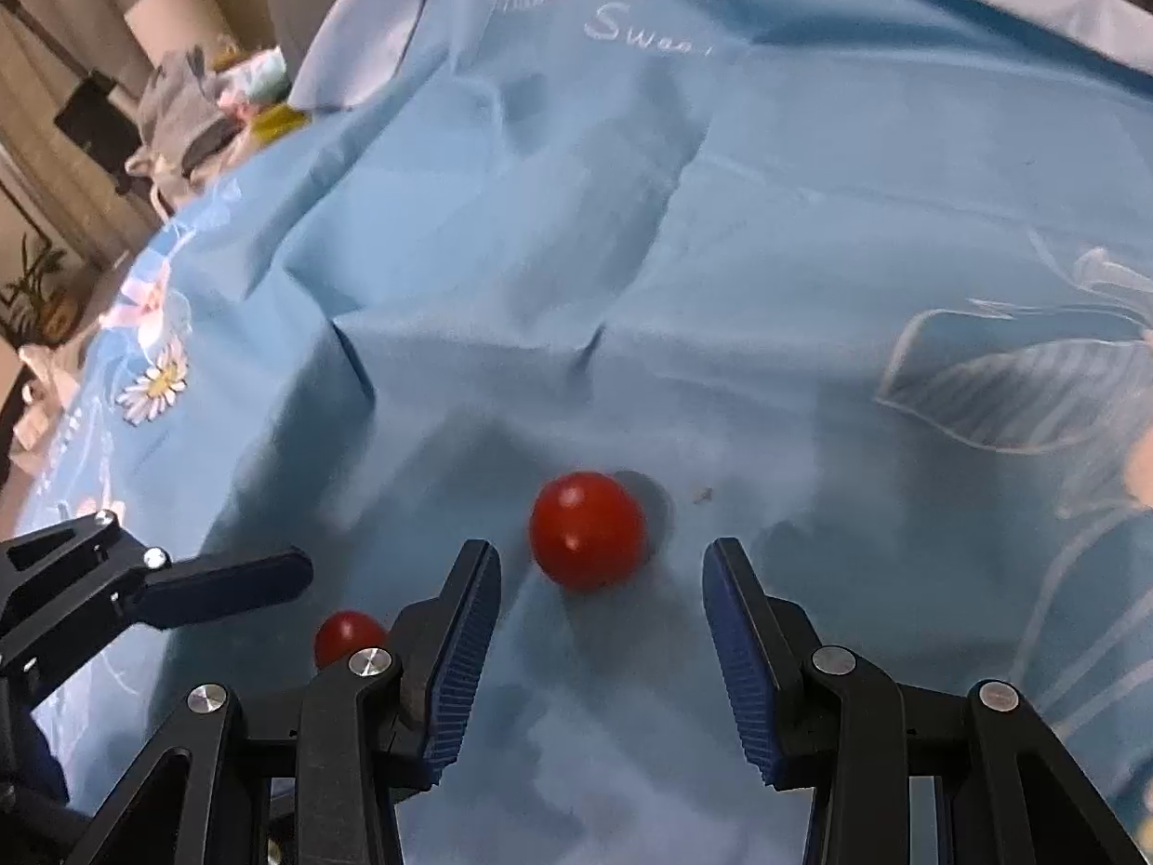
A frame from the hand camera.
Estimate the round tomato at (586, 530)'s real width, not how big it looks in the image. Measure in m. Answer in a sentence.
To fit around the round tomato at (586, 530), the fingers should spread 0.031 metres.

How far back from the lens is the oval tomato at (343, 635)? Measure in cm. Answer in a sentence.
The distance from the camera to the oval tomato at (343, 635) is 14.1 centimetres.

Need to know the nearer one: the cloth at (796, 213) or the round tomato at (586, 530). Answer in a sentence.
Of the cloth at (796, 213) and the round tomato at (586, 530), the one in front from the camera's view is the round tomato.

